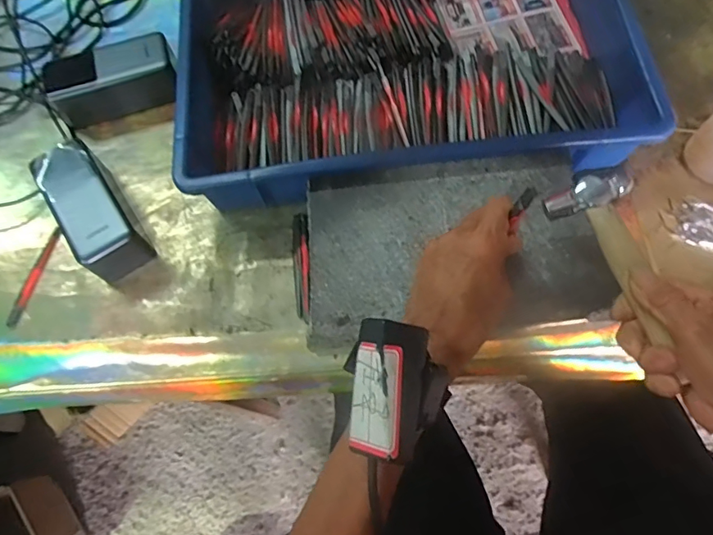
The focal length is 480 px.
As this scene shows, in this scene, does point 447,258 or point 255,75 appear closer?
point 447,258

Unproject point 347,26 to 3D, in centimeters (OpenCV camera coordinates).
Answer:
(-0.9, -24.9, 50.1)

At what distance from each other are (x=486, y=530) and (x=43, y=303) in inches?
18.17

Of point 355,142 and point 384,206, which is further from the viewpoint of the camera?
point 355,142

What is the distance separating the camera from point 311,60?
49.6cm

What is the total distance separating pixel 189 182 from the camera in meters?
0.41

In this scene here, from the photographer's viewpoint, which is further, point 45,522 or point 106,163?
point 45,522

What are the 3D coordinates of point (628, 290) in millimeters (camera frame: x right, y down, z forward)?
(184, 16, 326)

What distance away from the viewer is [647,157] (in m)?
0.48

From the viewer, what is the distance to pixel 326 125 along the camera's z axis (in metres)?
0.47

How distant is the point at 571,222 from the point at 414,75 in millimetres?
203

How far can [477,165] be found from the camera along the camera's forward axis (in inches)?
16.50

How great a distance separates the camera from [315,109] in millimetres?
481

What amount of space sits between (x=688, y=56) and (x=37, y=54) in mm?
705

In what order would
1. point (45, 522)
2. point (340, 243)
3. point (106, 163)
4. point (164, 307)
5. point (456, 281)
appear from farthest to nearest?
point (45, 522)
point (106, 163)
point (164, 307)
point (340, 243)
point (456, 281)

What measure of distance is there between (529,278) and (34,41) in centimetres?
57.8

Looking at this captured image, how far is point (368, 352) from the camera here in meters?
0.25

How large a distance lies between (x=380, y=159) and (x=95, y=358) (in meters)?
0.31

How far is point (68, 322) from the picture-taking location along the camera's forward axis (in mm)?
443

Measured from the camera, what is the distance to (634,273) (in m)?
0.32

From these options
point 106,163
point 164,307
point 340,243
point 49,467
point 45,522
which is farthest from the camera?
point 49,467

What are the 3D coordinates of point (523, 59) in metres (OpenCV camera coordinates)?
(0.161, -0.200, 0.467)

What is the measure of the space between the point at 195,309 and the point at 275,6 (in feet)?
1.09
